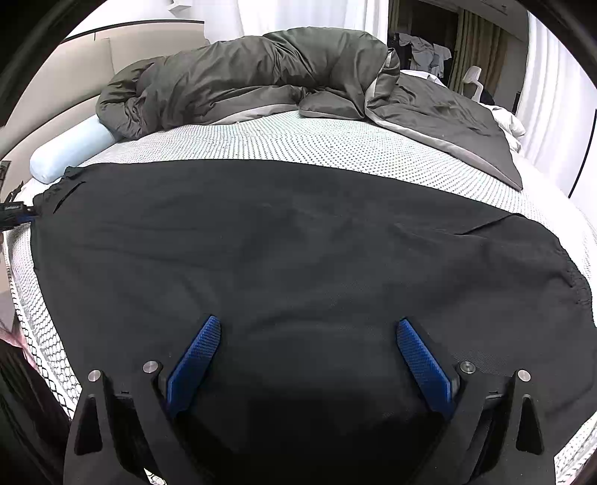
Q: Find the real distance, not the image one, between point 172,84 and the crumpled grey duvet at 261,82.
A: Approximately 281 millimetres.
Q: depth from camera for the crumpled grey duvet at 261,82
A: Approximately 554 millimetres.
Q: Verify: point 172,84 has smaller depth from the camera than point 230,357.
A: No.
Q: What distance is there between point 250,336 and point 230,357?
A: Approximately 16 millimetres.
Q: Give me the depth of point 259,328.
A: Approximately 120 millimetres.
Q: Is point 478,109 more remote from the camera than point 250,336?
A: Yes.
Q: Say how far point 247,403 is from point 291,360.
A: Approximately 32 millimetres.
